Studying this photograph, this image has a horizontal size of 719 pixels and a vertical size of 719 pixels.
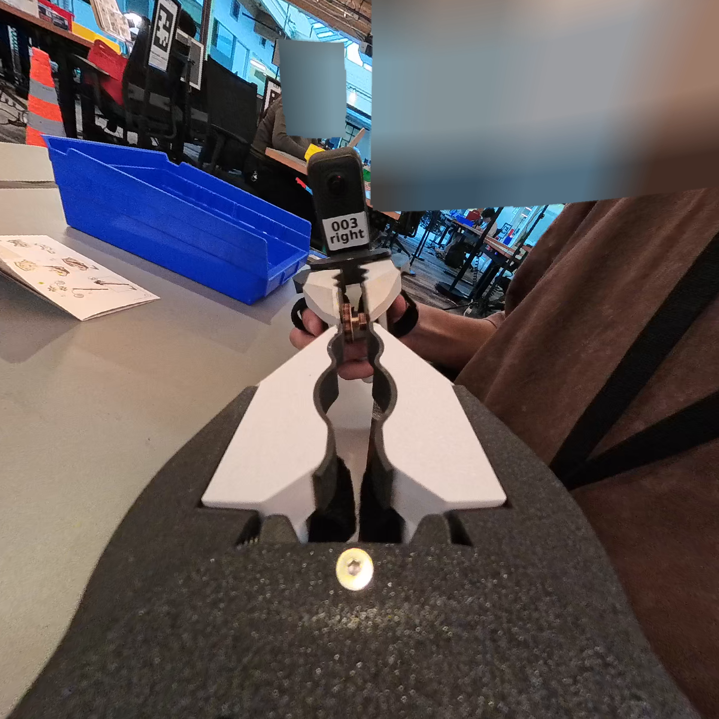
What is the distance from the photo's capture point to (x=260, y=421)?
83mm

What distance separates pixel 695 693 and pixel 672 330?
0.474 feet

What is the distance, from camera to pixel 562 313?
22.6 centimetres

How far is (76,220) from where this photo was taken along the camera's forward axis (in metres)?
0.401

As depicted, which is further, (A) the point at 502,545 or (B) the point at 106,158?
(B) the point at 106,158

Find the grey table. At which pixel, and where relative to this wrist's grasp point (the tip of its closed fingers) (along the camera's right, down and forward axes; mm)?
(117, 389), offset (-198, 39, 93)

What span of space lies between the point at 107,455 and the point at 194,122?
372.7cm

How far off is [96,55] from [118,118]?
1.071 ft

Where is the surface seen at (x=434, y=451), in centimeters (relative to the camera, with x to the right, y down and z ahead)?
(1.9, 2.3, 7.5)

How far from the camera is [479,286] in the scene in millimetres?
3811

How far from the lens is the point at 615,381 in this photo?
0.559ft

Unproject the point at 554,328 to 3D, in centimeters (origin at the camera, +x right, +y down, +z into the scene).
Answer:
(14.8, -2.4, 22.9)

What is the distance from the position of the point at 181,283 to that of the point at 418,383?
0.422 metres

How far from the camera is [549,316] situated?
23.3cm

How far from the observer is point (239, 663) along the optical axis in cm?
4.0

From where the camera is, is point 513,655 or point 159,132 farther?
point 159,132

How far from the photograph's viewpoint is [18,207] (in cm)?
39.7
